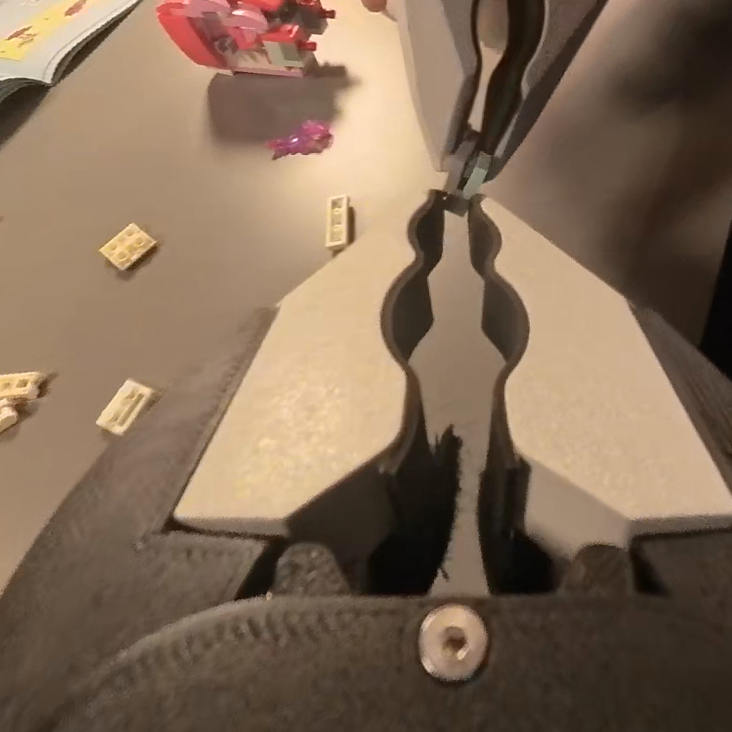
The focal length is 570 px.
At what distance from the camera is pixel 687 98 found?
189 millimetres

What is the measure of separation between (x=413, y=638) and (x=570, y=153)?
0.19 meters

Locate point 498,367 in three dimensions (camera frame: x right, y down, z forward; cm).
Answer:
(4.2, -0.1, 17.4)

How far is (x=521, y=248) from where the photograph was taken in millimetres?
105

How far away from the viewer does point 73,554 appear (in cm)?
7.2

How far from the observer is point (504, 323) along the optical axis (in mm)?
102

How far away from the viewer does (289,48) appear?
0.24 m

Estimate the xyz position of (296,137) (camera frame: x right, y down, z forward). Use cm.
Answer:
(-2.8, -9.9, 23.6)

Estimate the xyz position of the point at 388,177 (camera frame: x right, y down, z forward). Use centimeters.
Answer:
(1.0, -7.7, 21.9)

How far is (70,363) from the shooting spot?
228 millimetres

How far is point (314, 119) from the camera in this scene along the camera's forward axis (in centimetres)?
24.7

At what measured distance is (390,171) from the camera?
0.22m

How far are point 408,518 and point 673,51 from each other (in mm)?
209

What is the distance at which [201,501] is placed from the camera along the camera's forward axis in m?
0.07
